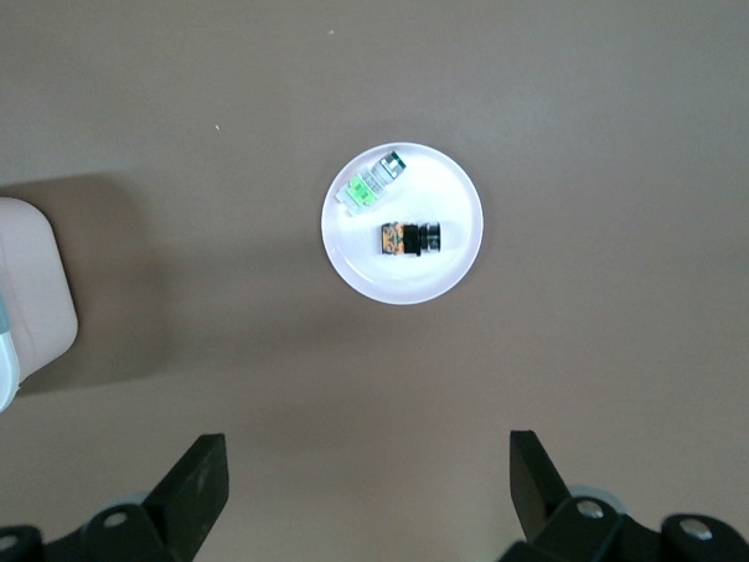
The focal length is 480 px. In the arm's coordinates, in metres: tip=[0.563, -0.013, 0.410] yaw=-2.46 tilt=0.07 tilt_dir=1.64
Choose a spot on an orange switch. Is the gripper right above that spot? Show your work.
Orange switch: at (413, 236)
Going straight down, the gripper lands at: (400, 257)
Offset right in the image: about 0.015 m
Offset up in the image: about 0.028 m
Image right, in the arm's axes = (cos(yaw), sin(yaw)) = (cos(-2.46), sin(-2.46)) = (-0.777, -0.630)
Image up, in the arm's axes = (-sin(yaw), cos(yaw)) = (0.630, -0.777)
Move = offset right * image right + offset up * image up = 0.015 * (-0.777, -0.630) + 0.028 * (0.630, -0.777) = (0.006, -0.031) m
New position = tip + move = (0.563, -0.013) + (0.006, -0.031) = (0.569, -0.044) m
Distance to move = sqrt(0.006^2 + (-0.031)^2) = 0.032 m
Lined up (within 0.02 m)? 0.032 >= 0.02, so no
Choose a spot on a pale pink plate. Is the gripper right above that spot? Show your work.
Pale pink plate: at (423, 284)
Going straight down, the gripper lands at: (400, 257)
Offset right in the image: about 0.027 m
Offset up in the image: about -0.032 m
Image right, in the arm's axes = (cos(yaw), sin(yaw)) = (cos(-2.46), sin(-2.46)) = (-0.777, -0.630)
Image up, in the arm's axes = (-sin(yaw), cos(yaw)) = (0.630, -0.777)
Move = offset right * image right + offset up * image up = 0.027 * (-0.777, -0.630) + (-0.032) * (0.630, -0.777) = (-0.041, 0.008) m
New position = tip + move = (0.563, -0.013) + (-0.041, 0.008) = (0.522, -0.005) m
Distance to move = sqrt((-0.041)^2 + 0.008^2) = 0.042 m
Lined up (within 0.02 m)? 0.042 >= 0.02, so no
